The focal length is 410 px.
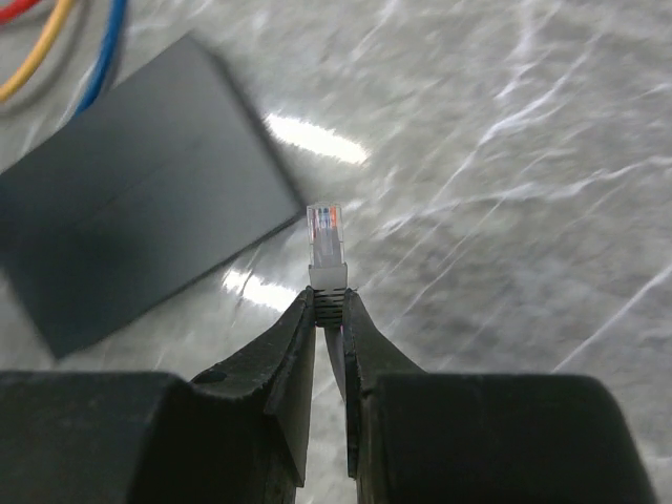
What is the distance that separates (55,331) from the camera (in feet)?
0.714

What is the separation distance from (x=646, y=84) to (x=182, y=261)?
235 mm

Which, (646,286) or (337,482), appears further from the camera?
(337,482)

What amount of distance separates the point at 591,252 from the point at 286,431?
0.183 metres

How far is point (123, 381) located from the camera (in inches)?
1.34

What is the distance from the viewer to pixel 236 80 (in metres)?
0.215

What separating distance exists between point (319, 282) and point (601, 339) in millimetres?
156

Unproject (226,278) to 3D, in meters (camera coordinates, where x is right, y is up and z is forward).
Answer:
(-0.065, -0.016, 0.227)

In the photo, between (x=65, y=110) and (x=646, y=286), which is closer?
(x=646, y=286)

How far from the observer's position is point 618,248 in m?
0.198

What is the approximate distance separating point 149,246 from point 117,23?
121 mm

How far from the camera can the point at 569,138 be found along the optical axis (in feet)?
0.644

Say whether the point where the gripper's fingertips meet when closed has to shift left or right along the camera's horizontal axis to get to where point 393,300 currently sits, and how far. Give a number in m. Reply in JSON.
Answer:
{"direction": "right", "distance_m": 0.031}

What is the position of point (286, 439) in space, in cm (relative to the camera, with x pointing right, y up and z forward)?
(-1.1, -3.6, 7.7)

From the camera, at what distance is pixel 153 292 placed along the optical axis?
207 mm

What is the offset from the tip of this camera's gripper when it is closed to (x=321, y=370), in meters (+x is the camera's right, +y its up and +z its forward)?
(-0.007, -0.047, 0.076)

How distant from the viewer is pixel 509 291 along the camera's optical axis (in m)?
0.207

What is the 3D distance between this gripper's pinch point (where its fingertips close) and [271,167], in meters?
0.076

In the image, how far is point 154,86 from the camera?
0.195 m

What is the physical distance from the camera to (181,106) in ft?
0.637

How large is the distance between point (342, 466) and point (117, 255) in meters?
0.166

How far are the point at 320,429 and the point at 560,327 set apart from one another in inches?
5.43

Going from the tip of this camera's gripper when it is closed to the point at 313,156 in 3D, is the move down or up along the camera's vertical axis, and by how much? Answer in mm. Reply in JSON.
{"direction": "up", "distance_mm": 66}

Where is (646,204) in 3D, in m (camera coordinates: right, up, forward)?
(0.144, 0.022, 0.195)
